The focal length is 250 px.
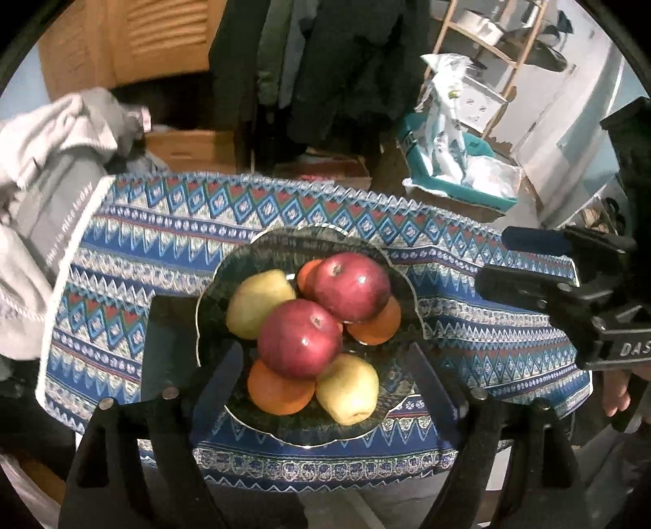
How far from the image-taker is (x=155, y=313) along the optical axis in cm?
25.4

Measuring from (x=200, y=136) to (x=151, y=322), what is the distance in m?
0.602

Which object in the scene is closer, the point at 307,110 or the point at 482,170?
the point at 307,110

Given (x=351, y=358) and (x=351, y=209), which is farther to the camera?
(x=351, y=209)

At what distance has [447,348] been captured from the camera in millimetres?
281

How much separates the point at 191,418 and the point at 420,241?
35.7 cm

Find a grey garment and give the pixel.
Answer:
[45,163]

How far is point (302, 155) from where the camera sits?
772 millimetres

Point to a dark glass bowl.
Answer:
(228, 281)

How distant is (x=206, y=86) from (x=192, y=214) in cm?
49.7

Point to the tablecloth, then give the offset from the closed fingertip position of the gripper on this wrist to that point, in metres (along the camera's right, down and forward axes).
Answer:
[163, 228], offset (-0.228, -0.100, 0.167)

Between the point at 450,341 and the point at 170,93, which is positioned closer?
the point at 450,341

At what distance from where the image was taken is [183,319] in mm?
262

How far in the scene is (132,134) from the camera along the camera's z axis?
1.497 ft

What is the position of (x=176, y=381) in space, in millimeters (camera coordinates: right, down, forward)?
(-164, 120, 225)

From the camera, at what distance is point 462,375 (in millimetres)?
275

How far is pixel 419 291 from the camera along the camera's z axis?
12.70 inches

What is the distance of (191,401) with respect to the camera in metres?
0.067

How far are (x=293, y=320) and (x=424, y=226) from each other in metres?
0.269

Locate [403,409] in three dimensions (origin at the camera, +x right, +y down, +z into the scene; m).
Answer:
(0.098, 0.166, 0.263)
